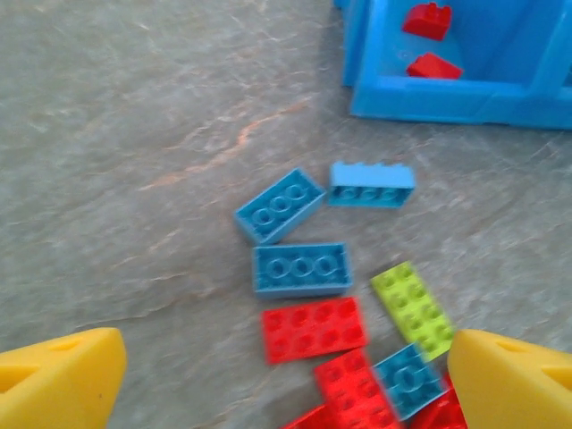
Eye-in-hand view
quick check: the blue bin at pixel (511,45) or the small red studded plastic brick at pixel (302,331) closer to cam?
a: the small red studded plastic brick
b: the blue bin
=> a
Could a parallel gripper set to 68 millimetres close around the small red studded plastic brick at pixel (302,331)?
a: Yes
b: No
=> a
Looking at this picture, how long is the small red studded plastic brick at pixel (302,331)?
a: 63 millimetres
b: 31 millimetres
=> a
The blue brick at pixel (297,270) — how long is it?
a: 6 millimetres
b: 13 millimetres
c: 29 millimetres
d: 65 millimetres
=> d
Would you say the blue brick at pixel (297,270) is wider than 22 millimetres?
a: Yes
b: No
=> a
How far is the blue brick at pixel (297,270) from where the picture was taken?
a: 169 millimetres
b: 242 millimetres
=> b
